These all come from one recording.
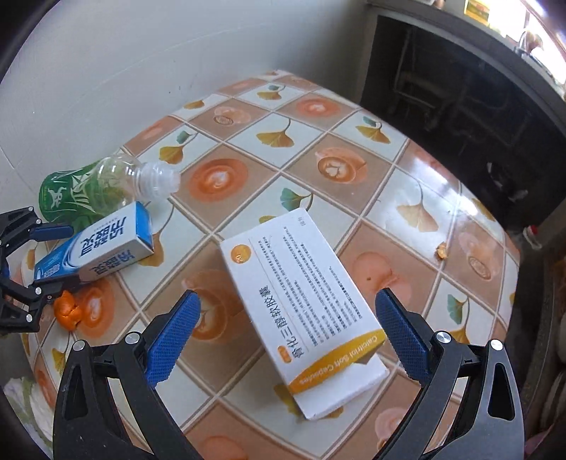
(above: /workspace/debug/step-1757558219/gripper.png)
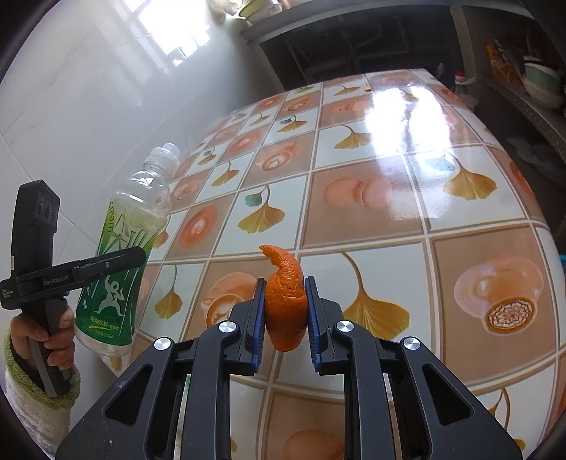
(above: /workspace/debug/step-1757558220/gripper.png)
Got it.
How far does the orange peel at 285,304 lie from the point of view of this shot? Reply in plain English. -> I'd say 9.4 cm.
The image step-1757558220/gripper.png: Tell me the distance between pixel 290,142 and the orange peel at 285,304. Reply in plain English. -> Around 25.7 cm, point to point.
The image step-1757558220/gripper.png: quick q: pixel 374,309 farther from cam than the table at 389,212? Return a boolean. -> false
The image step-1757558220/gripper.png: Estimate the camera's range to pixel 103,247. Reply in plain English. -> Roughly 14.7 cm.
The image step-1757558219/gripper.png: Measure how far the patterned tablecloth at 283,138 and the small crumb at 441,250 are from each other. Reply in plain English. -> It comes to 22.4 cm.
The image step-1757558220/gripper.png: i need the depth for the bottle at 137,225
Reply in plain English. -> 15.9 cm, roughly.
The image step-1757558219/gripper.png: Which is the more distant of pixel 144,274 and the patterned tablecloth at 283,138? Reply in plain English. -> It's the patterned tablecloth at 283,138.
